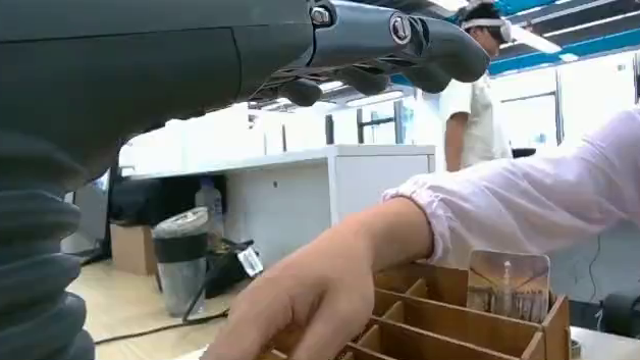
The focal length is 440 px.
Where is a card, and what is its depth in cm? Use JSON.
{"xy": [508, 276], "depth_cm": 27.7}
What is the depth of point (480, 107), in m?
1.910
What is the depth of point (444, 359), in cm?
25.4
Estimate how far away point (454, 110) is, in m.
1.857
